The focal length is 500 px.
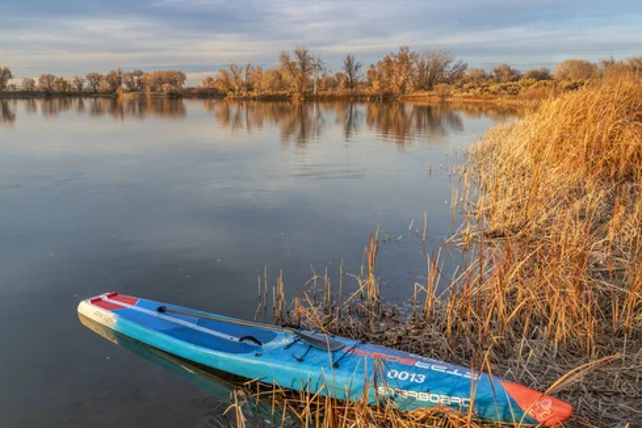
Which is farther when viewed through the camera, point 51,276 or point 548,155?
point 548,155

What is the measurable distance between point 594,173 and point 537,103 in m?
10.2

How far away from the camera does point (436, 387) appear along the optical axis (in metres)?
4.04

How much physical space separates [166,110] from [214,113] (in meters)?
6.39

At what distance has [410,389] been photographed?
13.4 feet

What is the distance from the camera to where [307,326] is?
601 cm

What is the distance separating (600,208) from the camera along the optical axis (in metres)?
9.38

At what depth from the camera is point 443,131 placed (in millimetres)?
30471

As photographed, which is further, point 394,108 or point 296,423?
point 394,108

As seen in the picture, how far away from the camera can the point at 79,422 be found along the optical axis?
4469 millimetres

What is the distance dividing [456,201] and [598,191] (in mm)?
2922

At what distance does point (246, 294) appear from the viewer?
7185mm

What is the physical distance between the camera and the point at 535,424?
3.76 m

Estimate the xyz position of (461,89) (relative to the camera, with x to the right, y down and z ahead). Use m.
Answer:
(19.98, -17.73, 72.25)

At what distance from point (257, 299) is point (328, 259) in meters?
2.01

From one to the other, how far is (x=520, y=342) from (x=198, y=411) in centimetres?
328

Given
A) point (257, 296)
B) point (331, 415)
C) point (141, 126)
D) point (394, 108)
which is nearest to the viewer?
point (331, 415)

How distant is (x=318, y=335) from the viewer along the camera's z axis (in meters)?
5.07

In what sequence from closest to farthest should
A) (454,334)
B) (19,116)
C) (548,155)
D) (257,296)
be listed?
(454,334) < (257,296) < (548,155) < (19,116)

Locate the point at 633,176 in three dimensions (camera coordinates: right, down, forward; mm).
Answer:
(6787, -814, 11220)

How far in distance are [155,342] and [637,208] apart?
6.87 m

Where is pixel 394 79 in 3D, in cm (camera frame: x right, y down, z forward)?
(1131, -2088, 7783)

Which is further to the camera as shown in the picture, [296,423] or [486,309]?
[486,309]
